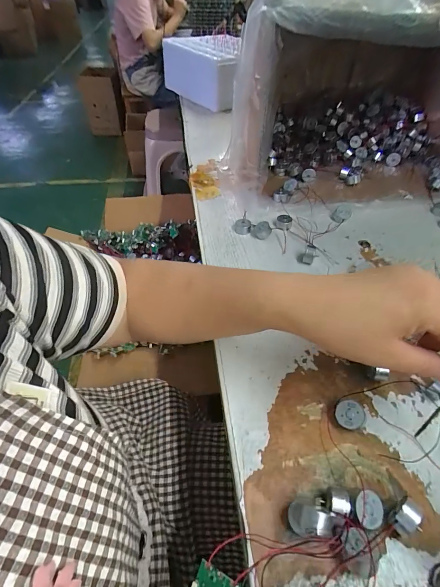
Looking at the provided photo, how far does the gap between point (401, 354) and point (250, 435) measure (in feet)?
0.470

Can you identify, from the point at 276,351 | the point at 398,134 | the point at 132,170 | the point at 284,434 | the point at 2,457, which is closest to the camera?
the point at 2,457

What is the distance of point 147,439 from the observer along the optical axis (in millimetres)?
404

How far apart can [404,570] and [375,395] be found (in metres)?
0.126

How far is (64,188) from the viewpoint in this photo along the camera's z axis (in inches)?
80.31

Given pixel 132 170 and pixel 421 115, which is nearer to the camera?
pixel 421 115

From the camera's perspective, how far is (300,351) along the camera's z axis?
326 millimetres

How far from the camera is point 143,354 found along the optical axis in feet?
1.879

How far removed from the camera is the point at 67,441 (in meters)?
0.190

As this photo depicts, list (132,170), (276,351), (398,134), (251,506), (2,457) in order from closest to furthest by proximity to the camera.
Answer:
(2,457), (251,506), (276,351), (398,134), (132,170)

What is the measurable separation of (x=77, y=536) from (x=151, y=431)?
0.235 m

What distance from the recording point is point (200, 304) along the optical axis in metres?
0.270

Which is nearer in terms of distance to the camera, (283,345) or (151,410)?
(283,345)

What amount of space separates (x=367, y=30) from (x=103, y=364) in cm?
60.3

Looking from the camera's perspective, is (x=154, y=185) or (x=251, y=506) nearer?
(x=251, y=506)

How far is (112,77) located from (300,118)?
2174mm

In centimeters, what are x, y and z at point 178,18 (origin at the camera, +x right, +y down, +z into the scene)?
(-25.6, -169.7, 191.0)

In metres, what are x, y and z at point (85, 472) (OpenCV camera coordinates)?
(-0.084, 0.112, 0.193)

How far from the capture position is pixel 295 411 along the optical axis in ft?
0.936

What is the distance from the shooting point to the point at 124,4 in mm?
1832

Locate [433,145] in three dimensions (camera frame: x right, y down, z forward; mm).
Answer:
(409, -284, 592)

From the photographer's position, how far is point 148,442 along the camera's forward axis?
0.402 m

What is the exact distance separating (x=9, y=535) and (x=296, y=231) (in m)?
0.436
